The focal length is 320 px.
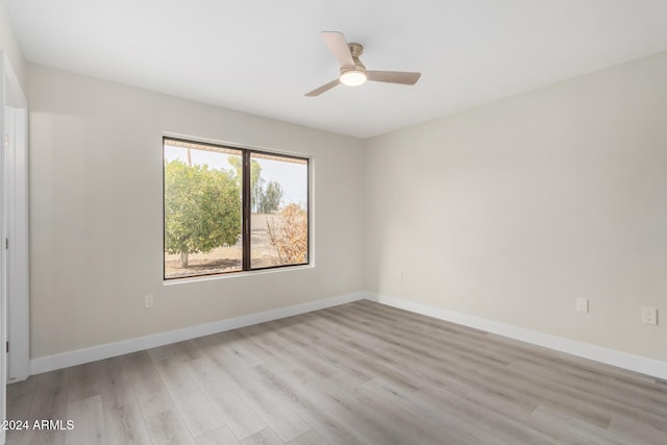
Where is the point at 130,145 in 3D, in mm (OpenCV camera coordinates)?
(-1898, -722, 2959)

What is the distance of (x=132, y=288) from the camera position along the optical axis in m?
2.97

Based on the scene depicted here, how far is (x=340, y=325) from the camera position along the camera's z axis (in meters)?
3.68

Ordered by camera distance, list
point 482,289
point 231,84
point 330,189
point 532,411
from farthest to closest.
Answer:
1. point 330,189
2. point 482,289
3. point 231,84
4. point 532,411

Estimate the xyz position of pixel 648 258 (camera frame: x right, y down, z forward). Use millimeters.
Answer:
(2500, 289, 2506)

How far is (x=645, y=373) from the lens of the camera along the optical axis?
2.49 meters

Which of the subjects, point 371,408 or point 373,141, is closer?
point 371,408

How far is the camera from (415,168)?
4.22 m

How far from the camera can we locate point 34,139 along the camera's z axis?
2525 millimetres

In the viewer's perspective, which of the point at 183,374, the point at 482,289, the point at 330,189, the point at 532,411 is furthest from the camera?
the point at 330,189

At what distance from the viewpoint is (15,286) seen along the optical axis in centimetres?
238

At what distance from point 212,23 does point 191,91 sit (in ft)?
3.86

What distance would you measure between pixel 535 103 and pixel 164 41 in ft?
10.8

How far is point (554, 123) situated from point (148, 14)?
3.42 meters

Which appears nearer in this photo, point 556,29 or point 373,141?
point 556,29

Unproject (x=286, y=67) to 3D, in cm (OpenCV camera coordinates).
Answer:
(-40, -130, 265)

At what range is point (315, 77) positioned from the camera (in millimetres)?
2836

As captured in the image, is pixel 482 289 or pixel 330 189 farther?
pixel 330 189

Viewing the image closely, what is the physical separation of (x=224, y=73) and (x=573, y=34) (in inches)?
105

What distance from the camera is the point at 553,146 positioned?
2992mm

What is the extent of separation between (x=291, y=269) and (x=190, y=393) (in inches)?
79.5

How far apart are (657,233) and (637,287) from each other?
17.6 inches

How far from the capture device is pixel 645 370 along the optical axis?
250 centimetres
